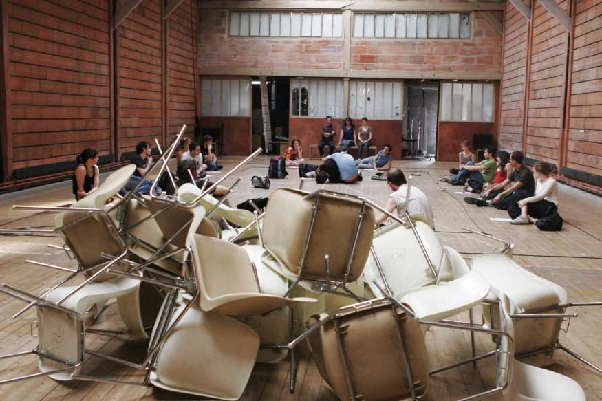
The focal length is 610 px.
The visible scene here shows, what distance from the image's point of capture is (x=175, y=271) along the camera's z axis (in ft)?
10.7

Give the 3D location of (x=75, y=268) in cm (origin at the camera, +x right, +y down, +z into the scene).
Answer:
(-183, 55, 495)

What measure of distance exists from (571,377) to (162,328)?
2087 mm

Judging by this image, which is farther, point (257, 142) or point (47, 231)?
point (257, 142)

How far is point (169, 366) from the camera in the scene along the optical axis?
275 centimetres

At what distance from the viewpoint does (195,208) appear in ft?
10.8

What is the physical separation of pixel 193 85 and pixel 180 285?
16.1 m

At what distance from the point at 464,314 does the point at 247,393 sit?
6.11 ft

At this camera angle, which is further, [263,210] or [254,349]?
[263,210]

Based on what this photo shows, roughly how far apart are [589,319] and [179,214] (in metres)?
2.76

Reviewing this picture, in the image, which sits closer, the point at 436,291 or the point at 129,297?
the point at 436,291

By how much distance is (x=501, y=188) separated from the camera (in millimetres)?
9344

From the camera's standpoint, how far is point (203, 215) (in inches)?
127

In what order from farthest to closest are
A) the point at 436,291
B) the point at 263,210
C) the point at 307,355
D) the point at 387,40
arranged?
the point at 387,40 → the point at 263,210 → the point at 307,355 → the point at 436,291

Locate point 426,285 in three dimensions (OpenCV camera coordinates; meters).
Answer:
(0.65, 0.44, 3.18)

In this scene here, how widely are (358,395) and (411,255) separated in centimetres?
108

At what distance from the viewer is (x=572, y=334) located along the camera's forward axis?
3.74 meters

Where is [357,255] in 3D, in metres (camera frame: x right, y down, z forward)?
(0.28, 0.27, 3.03)

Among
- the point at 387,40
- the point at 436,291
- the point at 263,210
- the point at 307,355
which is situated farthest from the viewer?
the point at 387,40

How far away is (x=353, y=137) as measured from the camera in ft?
56.2

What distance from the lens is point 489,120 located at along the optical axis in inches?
704

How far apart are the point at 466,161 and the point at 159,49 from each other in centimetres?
823

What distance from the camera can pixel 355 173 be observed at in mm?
11648
